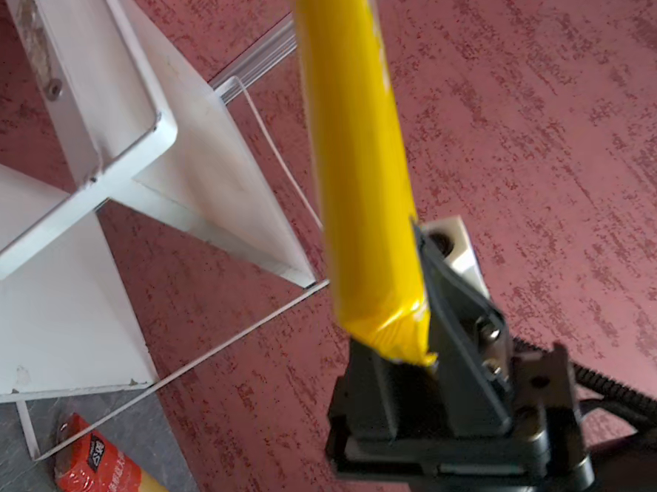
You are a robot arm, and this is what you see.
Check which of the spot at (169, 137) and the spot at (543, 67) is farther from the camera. The more distant is the spot at (543, 67).
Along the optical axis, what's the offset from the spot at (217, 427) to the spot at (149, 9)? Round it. Estimated -21 cm.
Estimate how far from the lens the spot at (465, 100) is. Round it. Looks like 75 cm.
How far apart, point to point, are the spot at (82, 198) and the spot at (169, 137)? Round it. Around 3 cm, point to point.
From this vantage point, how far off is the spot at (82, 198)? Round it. Maybe 15 cm.
